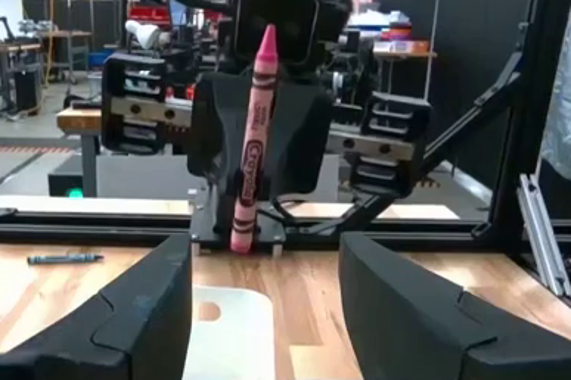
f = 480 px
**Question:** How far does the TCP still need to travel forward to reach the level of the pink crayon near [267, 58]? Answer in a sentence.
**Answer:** Ignoring sideways offset, the pink crayon near [267, 58] is ahead of the fingertips along the gripper's axis by 0.090 meters.

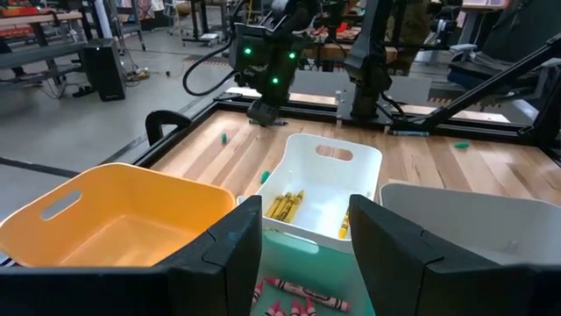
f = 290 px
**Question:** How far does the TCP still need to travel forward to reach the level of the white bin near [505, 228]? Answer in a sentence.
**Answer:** Ignoring sideways offset, the white bin near [505, 228] is ahead of the fingertips along the gripper's axis by 0.187 meters.

